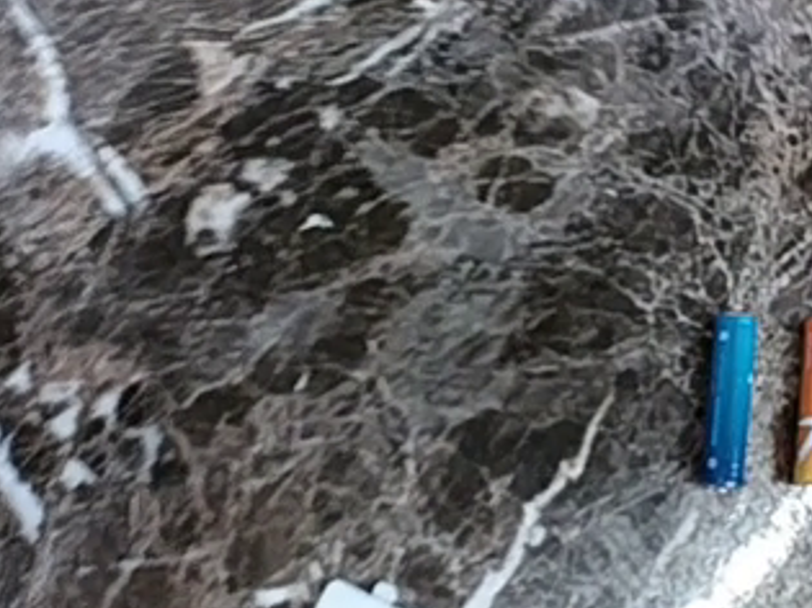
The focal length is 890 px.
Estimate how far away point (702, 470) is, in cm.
20.7
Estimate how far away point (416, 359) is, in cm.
19.2
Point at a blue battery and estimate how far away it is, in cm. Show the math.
Pixel: (735, 331)
Edges: (723, 488), (737, 316)
Size in the image = sqrt((737 - 723)^2 + (488 - 316)^2) = 173 px
Real size ≈ 4.1 cm
Distance from the camera = focal length * real size / size in the image = 890 * 4.1 / 173 = 21.1 cm
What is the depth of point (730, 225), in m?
0.227
